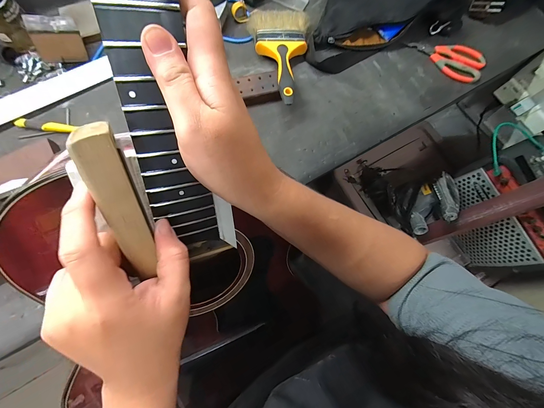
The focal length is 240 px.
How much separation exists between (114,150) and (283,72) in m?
0.368

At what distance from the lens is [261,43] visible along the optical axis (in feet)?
1.497

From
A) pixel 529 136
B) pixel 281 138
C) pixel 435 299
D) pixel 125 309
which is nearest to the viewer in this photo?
pixel 125 309

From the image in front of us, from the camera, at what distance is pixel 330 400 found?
240 mm

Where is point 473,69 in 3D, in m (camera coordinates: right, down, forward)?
(0.402, -0.270, 0.479)

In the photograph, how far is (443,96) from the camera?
465 mm

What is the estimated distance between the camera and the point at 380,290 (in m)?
0.301

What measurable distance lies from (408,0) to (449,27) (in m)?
0.116

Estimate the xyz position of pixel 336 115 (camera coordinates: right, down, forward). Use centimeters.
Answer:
(12.2, -16.7, 45.5)

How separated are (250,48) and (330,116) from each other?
0.214m

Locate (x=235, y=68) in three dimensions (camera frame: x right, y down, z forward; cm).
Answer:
(-7.4, -27.1, 48.1)

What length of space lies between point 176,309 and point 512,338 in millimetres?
276

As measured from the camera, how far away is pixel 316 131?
445 millimetres

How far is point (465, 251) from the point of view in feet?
2.411

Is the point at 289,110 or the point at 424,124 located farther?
the point at 424,124

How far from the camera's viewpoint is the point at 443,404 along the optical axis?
179 mm

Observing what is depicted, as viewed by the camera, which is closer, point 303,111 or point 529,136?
point 303,111

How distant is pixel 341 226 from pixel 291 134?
9.67 inches

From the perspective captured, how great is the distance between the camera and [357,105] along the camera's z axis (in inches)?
18.20

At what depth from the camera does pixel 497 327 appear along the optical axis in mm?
206

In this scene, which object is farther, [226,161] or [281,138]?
[281,138]

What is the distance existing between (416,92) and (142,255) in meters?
0.556

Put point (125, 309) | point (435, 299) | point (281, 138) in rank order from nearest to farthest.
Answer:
point (125, 309)
point (435, 299)
point (281, 138)
